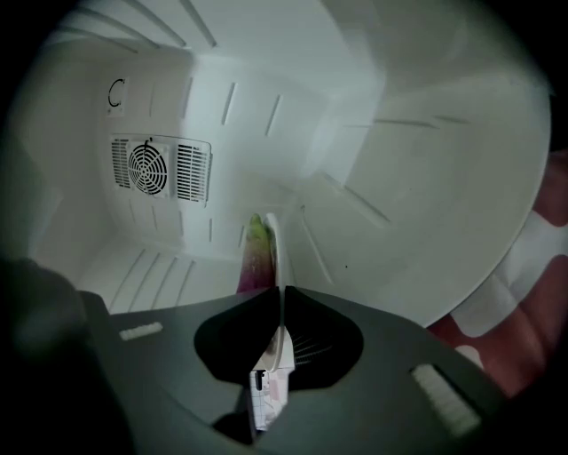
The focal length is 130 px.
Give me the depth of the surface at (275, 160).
181 mm.

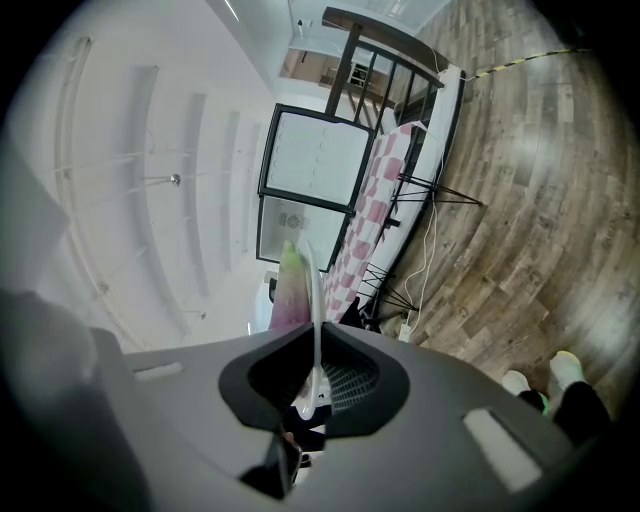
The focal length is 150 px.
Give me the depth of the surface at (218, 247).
3901 mm.

